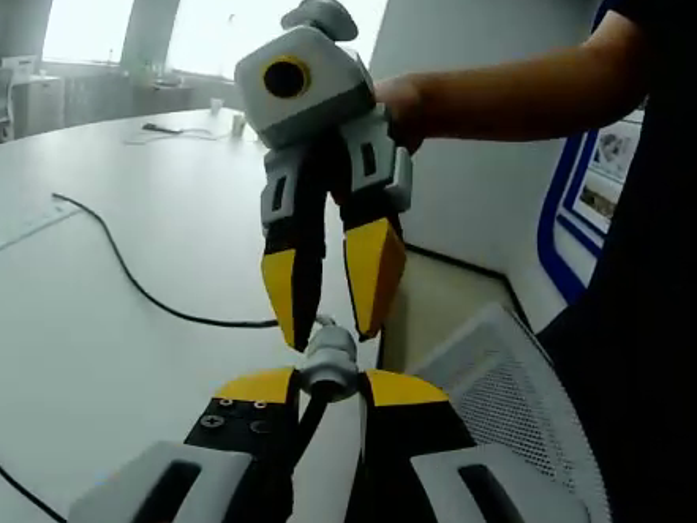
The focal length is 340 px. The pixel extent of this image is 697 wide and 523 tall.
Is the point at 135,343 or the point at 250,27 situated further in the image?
the point at 250,27

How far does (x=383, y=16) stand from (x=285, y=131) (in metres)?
2.338

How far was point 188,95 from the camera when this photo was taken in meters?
2.391

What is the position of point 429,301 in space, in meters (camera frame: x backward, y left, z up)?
(-2.168, -0.533, -0.268)

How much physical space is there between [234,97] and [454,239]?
2119mm

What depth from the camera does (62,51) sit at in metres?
2.329

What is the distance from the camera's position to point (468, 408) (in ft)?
0.928

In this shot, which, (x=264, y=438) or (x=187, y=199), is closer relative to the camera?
(x=264, y=438)

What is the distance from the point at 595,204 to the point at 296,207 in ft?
6.663

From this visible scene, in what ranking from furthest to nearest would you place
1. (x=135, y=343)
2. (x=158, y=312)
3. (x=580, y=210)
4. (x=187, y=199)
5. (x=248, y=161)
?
1. (x=580, y=210)
2. (x=248, y=161)
3. (x=187, y=199)
4. (x=158, y=312)
5. (x=135, y=343)

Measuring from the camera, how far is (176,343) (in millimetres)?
341

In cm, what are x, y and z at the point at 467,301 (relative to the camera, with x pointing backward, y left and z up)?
(-229.5, -84.9, -29.7)

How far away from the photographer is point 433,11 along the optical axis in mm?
1776

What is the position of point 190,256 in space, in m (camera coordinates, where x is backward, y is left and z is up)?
(-0.491, 0.250, 0.003)

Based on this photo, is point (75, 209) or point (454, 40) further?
point (454, 40)

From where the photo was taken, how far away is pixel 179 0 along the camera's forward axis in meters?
2.012

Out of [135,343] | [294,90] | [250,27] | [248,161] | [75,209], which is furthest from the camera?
[250,27]

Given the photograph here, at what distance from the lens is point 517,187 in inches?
89.03

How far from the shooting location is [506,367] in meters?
0.267

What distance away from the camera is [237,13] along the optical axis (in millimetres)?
2064

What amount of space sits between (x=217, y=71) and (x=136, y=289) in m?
2.666

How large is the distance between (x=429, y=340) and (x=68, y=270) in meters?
1.733

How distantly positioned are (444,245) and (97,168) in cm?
243.0
